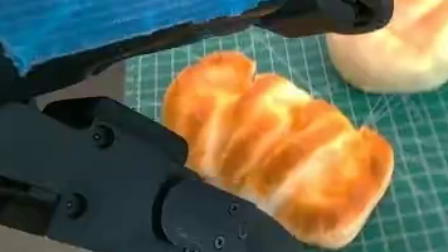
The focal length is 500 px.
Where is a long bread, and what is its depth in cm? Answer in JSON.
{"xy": [274, 146], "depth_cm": 18.6}
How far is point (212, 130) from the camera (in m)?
0.193
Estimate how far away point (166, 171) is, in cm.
9.4
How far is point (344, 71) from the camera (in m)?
0.261
